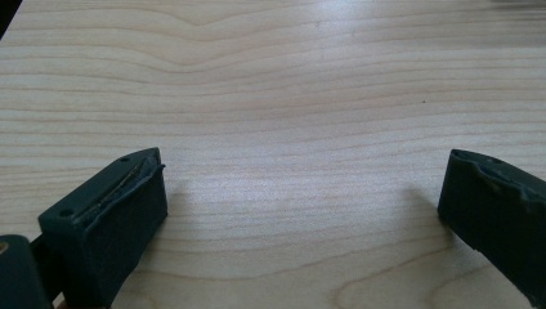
Input: Depth of the spot at pixel 124,218 from the viewer? No need to be exact.
Output: about 7cm
Input: Compute the depth of the spot at pixel 265,174 in camera coordinates. No need to be exact.
Output: about 10cm
Input: Find out if the spot at pixel 43,120 is farther than 8cm from the camera
(yes/no)
Output: yes
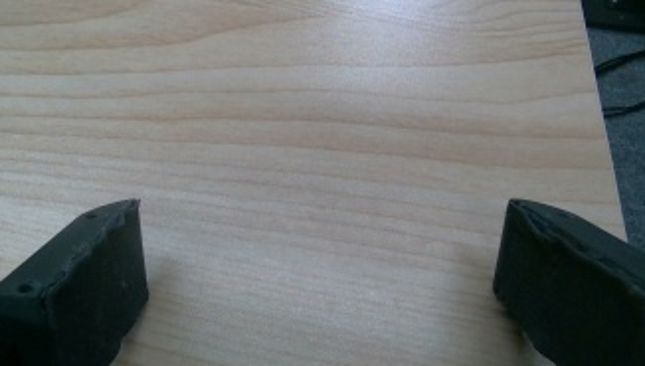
Input: Depth of the spot at pixel 101,62 from the viewer? No need to be exact.
Output: about 13cm
Input: Compute the depth of the spot at pixel 125,184 in camera coordinates. No need to be exact.
Output: about 11cm
Input: Find out if the spot at pixel 250,183 is farther than 7.2cm from the camera
(yes/no)
Output: yes
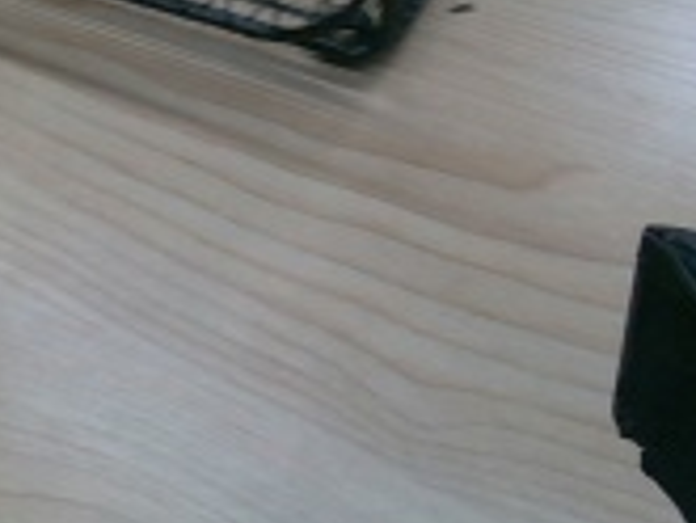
Input: Depth of the spot at pixel 369,23 from the viewer? No need to be exact.
Output: about 23cm
Input: Compute the depth of the spot at pixel 276,18 in camera coordinates. No need to be exact.
Output: about 24cm
Input: Find out if the spot at pixel 436,293 is farther than 10cm from the camera
(yes/no)
Output: yes
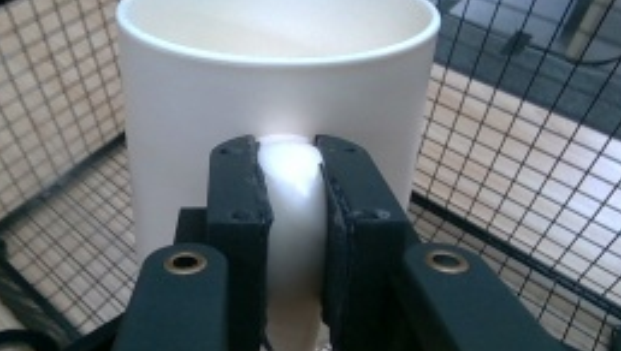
Input: Depth of the spot at pixel 451,316 from the viewer? No need to be exact.
Output: about 6cm
Input: Compute the depth of the spot at pixel 87,171 in camera coordinates. No need to be exact.
Output: about 34cm
Input: Find out if the spot at pixel 574,263 is farther than 69cm from the camera
(yes/no)
Output: no
